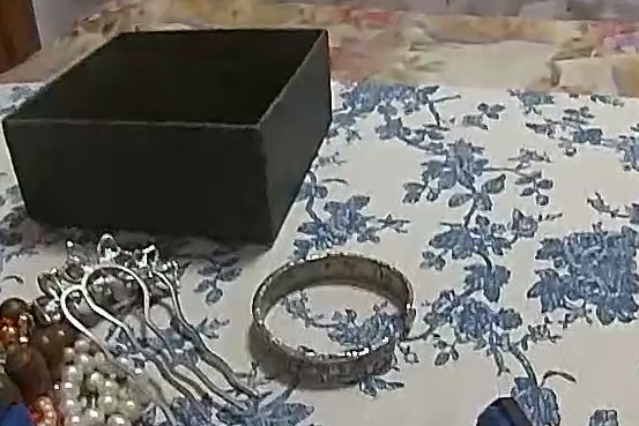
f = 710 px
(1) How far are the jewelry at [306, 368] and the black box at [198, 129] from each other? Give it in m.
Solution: ~0.106 meters
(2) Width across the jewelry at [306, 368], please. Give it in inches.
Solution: ~2.3 inches
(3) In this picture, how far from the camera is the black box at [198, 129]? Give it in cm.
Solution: ~28.5 centimeters
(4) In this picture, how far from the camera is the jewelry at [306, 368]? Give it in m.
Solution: ~0.243 meters
